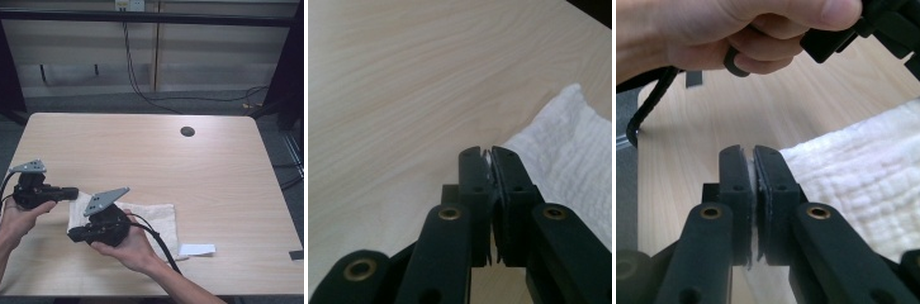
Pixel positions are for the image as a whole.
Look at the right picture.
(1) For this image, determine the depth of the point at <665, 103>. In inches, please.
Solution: 12.3 inches, roughly.
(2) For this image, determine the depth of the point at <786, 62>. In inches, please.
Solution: 7.6 inches, roughly.
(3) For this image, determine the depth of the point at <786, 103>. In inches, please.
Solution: 11.5 inches, roughly.
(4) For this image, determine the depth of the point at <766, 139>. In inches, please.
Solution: 10.3 inches, roughly.
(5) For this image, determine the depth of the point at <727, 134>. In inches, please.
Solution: 10.6 inches, roughly.
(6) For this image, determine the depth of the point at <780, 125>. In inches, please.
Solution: 10.7 inches, roughly.
